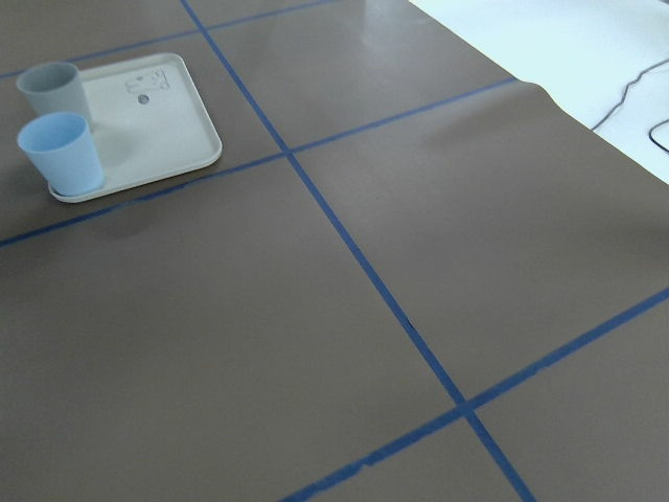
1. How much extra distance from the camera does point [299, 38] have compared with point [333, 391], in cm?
42.9cm
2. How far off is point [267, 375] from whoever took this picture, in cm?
44.8cm
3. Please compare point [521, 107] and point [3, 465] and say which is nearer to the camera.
point [3, 465]
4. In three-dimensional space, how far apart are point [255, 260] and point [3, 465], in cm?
28.7cm
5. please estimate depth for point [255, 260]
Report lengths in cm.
53.8cm
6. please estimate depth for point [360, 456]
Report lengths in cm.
40.1cm
